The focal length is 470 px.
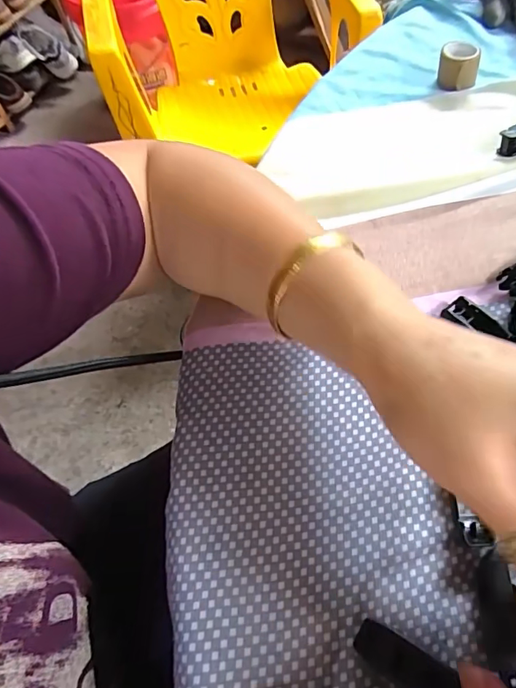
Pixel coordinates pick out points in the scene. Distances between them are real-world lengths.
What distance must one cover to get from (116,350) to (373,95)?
3.471 feet

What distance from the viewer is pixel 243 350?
0.277m

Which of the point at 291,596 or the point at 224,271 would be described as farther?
the point at 224,271

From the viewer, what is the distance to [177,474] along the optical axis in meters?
0.249

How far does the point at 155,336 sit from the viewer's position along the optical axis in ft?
4.320

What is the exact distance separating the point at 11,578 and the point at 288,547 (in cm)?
11.6

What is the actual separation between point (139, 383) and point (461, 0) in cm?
102.6

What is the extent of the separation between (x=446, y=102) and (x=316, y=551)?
36.3cm

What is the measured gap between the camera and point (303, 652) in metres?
0.197

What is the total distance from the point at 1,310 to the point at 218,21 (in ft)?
4.277

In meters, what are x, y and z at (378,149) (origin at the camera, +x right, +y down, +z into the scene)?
(0.114, -0.178, 0.422)

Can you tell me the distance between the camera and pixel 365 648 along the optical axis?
0.187m

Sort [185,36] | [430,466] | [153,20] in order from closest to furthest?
[430,466] < [185,36] < [153,20]

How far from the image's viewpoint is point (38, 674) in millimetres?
228

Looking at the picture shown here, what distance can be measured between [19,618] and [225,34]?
1.387m

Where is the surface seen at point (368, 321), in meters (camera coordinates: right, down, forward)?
(0.040, -0.007, 0.160)

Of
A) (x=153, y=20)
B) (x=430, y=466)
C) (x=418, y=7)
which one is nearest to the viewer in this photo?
(x=430, y=466)

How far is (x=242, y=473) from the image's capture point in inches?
9.50

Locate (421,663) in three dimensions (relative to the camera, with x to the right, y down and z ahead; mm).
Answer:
(65, 126, 175)

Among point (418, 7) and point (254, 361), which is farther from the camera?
point (418, 7)

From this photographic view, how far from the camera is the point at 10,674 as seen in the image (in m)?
0.219

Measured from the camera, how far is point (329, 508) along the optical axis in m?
0.225

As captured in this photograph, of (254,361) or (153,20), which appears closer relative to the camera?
(254,361)
